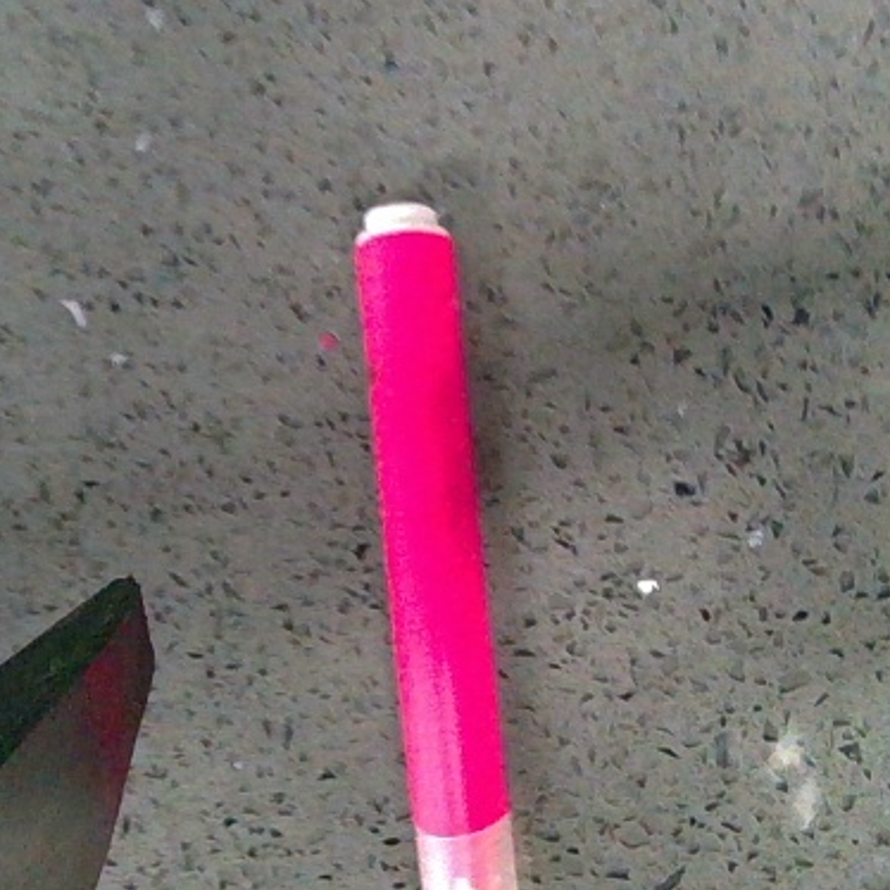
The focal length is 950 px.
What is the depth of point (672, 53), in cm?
15.0
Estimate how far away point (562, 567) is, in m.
0.150
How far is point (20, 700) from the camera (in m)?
0.078
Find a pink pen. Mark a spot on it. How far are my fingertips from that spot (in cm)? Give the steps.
Where the fingertips would meet: at (517, 612), depth ≈ 10.0 cm
Pink pen: at (408, 274), depth ≈ 14.6 cm
Ahead = object depth - fingertip depth = 14.6 - 10.0 = 4.6 cm
Right of the fingertips ≈ -1.3 cm
Down from the fingertips ≈ -4.2 cm
Straight-line distance = √(ahead² + right² + down²) = √(4.6² + (-1.3)² + (-4.2)²) = 6.4 cm
